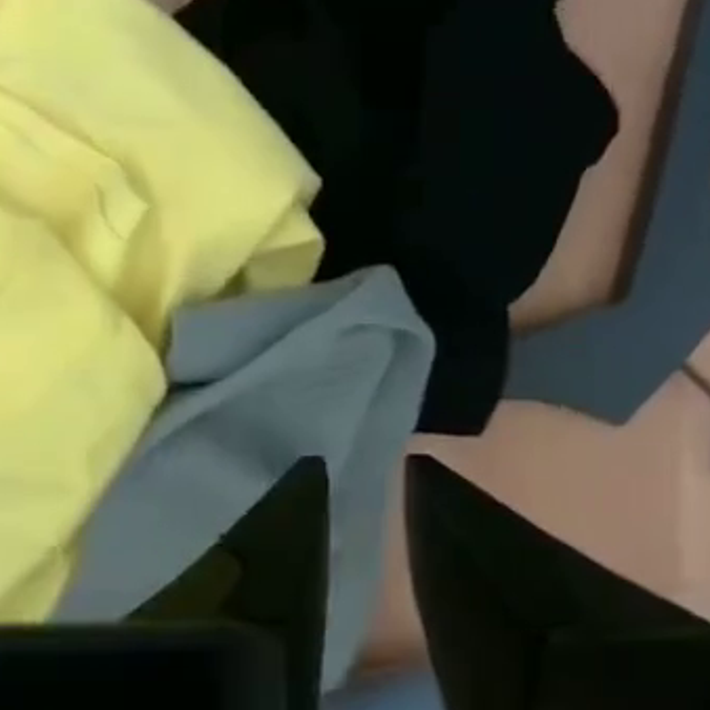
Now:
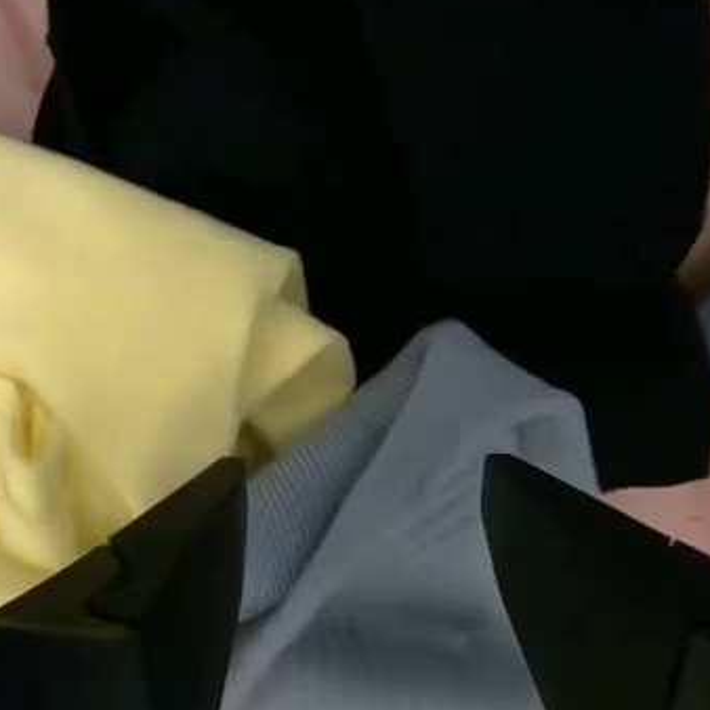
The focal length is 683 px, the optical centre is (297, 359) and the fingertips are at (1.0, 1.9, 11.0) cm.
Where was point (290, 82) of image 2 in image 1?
[364, 86]
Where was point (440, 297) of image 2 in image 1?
[390, 251]
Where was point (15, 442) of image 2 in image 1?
[101, 202]
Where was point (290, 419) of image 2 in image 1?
[268, 278]
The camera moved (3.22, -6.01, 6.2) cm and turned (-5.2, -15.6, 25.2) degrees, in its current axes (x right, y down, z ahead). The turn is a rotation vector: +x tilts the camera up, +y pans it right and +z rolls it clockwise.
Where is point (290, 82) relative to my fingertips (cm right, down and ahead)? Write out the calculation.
Match in image 1: (364, 86)
Lens distortion: small
Corrected for the turn = (364, 86) rotated by (5.2, 15.6, -25.2) degrees = (410, -45)
Parallax in y = -45 - 82 = -127 px
Pixels from centre = -45 - 359 = -404 px
Depth = (focal length × move down - pixels from centre × move ahead) / parallax = (683 × (-6.01) - (-404) × 6.2) / (-127) = (-4104.83 - (-2504.8)) / (-127) = -1600.03 / (-127) = 12.6 cm
Right of the camera = (x - centre x) × depth / focal length = (290 - 297) × 12.6 / 683 = -0.1 cm
Down from the camera = (y - centre y) × depth / focal length = (82 - 359) × 12.6 / 683 = -5.1 cm
From the fingertips = (right, down, depth) - fingertips = (-0.1, -5.1, 12.6) - (1.0, 1.9, 11.0) = (-1.1, -7.0, 1.6) cm
Would closing now pinch that exact spot? no
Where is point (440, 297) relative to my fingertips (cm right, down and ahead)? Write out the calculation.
Match in image 1: (390, 251)
Lens distortion: small
Corrected for the turn = (390, 251) rotated by (5.2, 15.6, -25.2) degrees = (513, 103)
Parallax in y = 103 - 297 = -194 px
Pixels from centre = 103 - 359 = -256 px
Depth = (focal length × move down - pixels from centre × move ahead) / parallax = (683 × (-6.01) - (-256) × 6.2) / (-194) = (-4104.83 - (-1587.2)) / (-194) = -2517.63 / (-194) = 13.0 cm
Right of the camera = (x - centre x) × depth / focal length = (440 - 297) × 13.0 / 683 = 2.7 cm
Down from the camera = (y - centre y) × depth / focal length = (297 - 359) × 13.0 / 683 = -1.2 cm
From the fingertips = (right, down, depth) - fingertips = (2.7, -1.2, 13.0) - (1.0, 1.9, 11.0) = (1.7, -3.1, 2.0) cm
Would closing now pinch that exact spot? no
